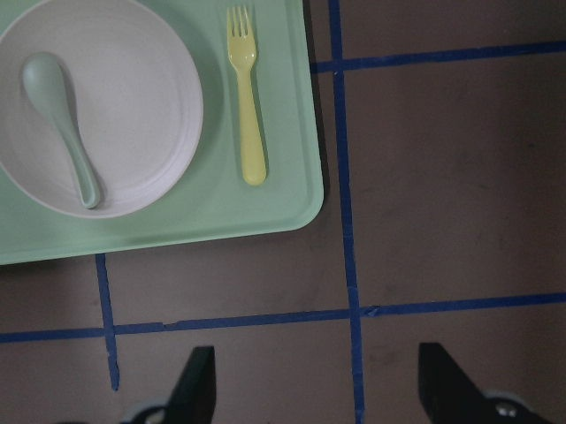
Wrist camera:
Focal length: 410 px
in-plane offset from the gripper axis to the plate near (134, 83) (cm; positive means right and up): -15.4, 15.5
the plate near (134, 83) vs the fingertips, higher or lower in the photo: higher
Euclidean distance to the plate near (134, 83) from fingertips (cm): 32.2
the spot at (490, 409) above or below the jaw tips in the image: below
